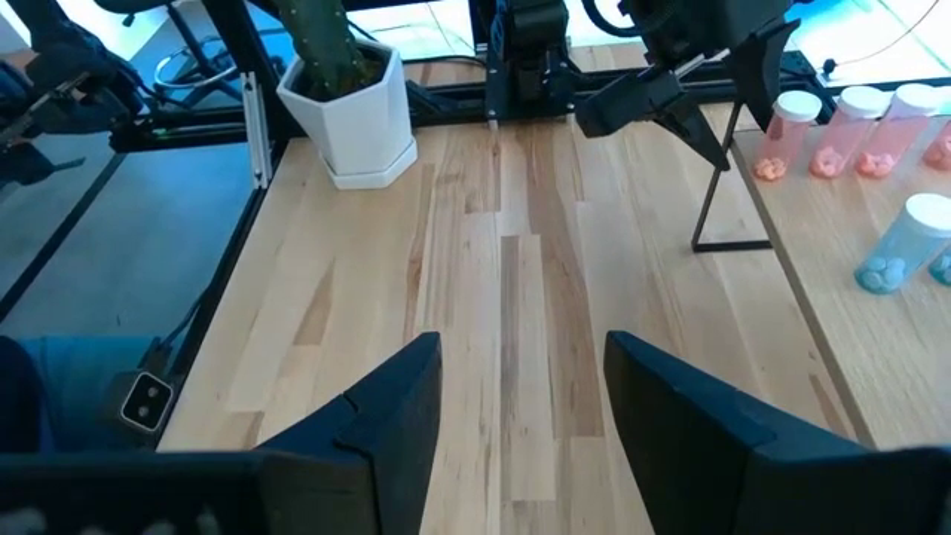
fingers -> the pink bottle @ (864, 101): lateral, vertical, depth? Right: 23.4 centimeters, then up: 4.8 centimeters, then forward: 23.2 centimeters
